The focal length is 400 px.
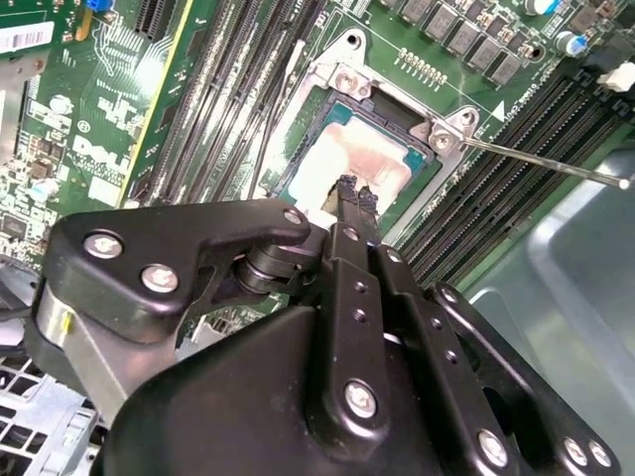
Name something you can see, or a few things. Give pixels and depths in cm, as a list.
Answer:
- cpu (333, 165): 16.6 cm
- thin locking lever (543, 162): 12.1 cm

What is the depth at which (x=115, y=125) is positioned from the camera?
16.9 centimetres

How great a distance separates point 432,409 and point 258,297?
0.055m

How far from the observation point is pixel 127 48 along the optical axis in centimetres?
15.2

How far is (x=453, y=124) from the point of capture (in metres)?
0.162

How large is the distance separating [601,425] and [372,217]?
10.1 cm

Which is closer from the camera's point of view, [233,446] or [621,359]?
[233,446]

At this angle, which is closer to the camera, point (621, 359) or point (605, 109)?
point (621, 359)

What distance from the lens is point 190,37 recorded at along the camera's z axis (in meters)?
0.128

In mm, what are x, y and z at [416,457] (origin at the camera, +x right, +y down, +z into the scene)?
(17, 37, 65)

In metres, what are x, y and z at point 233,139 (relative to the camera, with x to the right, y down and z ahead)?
(-0.035, -0.041, 0.168)

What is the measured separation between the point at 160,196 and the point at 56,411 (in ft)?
0.513

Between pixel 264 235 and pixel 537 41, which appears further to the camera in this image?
pixel 537 41

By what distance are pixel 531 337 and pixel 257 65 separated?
158mm

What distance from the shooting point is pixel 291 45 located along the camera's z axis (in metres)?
0.148

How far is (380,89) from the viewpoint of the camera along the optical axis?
0.154m

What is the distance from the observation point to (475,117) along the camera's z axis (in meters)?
0.160

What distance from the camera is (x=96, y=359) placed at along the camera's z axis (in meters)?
0.063
